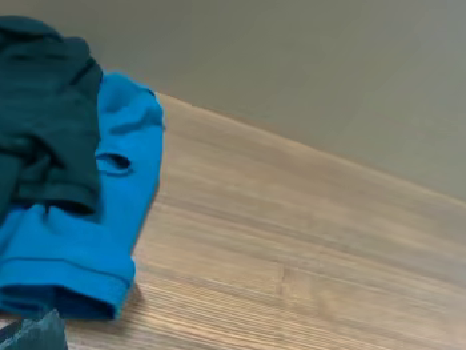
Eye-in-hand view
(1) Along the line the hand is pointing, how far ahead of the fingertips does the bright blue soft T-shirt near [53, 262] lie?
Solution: 145 mm
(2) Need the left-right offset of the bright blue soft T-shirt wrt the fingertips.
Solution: Left by 138 mm
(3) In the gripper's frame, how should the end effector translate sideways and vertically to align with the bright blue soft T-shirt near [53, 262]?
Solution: Left by 138 mm and down by 94 mm
